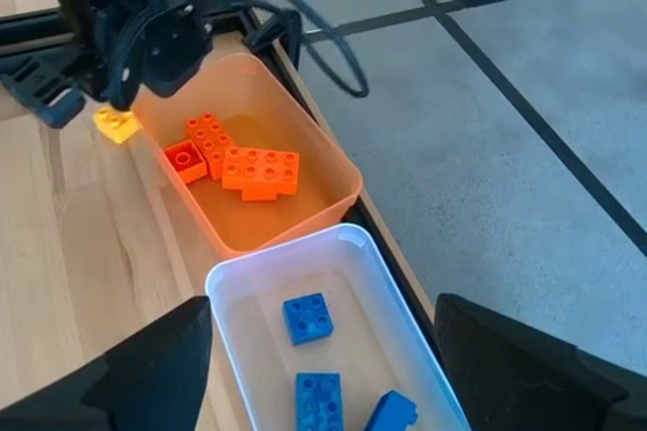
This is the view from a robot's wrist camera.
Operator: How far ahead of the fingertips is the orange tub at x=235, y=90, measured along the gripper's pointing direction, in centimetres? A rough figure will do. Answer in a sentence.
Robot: Counting only the direction the gripper points, the orange tub at x=235, y=90 is ahead of the jaw tips by 37 cm.
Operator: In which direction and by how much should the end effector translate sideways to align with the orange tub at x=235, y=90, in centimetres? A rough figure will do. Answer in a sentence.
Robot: The off-center distance of the orange tub at x=235, y=90 from the gripper centerline is 6 cm to the left.
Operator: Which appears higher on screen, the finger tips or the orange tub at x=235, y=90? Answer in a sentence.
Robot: The orange tub at x=235, y=90 is higher in the picture.
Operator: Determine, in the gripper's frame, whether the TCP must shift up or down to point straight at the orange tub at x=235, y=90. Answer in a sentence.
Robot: To aim directly at the orange tub at x=235, y=90, the end effector must shift, in its own frame, up.
